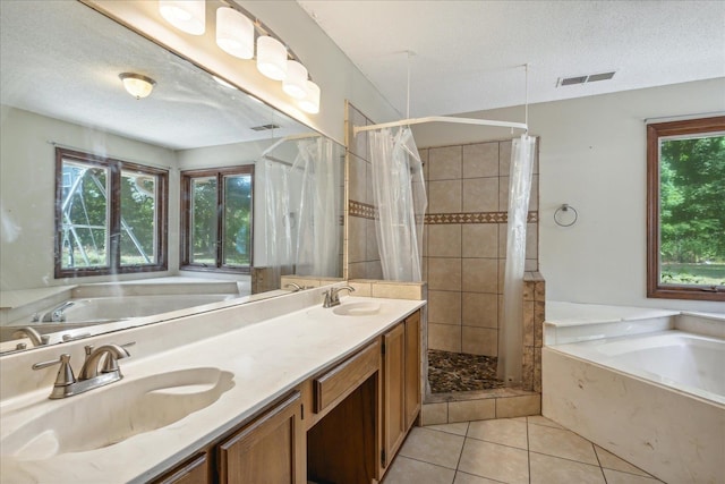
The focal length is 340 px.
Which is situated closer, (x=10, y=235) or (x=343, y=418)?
(x=10, y=235)

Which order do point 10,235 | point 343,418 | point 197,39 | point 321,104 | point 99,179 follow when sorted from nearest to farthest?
point 10,235, point 99,179, point 197,39, point 343,418, point 321,104

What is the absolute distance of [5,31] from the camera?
776mm

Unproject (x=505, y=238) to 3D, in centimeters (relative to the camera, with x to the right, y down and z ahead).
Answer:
(131, -3, 307)

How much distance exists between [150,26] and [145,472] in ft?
4.07

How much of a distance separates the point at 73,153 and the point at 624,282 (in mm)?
3639

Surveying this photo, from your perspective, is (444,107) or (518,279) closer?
(518,279)

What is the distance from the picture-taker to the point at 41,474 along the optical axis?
1.71 ft

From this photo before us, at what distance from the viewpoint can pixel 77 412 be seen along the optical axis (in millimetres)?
747

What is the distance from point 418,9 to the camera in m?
1.82

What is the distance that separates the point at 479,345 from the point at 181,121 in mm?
2922

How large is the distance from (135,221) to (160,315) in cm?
32

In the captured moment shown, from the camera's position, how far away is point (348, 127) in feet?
7.64

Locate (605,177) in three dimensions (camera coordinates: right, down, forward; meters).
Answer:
(2.10, -0.56, 2.90)

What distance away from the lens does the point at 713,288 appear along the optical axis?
261 centimetres

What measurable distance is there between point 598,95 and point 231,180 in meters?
3.14

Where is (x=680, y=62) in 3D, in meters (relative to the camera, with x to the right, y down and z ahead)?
(2.23, -1.25, 2.35)

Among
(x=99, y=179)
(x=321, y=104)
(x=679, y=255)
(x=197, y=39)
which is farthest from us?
(x=679, y=255)

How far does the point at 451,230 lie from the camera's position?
10.6ft

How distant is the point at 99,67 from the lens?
981 mm

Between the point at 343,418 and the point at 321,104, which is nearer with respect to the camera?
the point at 343,418

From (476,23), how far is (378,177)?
107 cm

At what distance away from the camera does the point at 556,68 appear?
2.43 m
